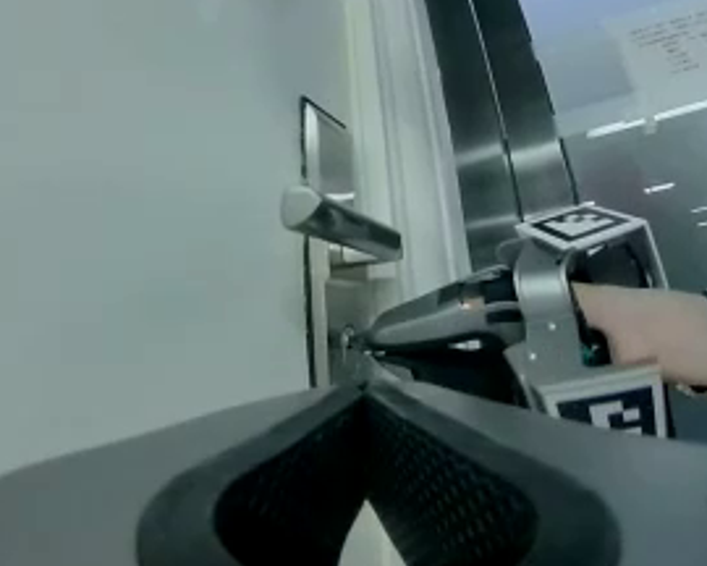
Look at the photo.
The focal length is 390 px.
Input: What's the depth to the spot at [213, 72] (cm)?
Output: It's about 21.6 centimetres away.
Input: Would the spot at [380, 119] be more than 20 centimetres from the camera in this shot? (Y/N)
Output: Y
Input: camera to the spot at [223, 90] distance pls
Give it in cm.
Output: The camera is 22.4 centimetres from the spot at [223, 90].
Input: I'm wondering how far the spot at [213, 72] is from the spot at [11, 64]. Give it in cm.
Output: ~12.4 centimetres
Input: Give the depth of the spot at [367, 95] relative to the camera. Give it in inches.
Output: Roughly 14.7 inches from the viewpoint.
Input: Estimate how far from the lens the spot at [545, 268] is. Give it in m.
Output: The spot at [545, 268] sits about 0.212 metres away.
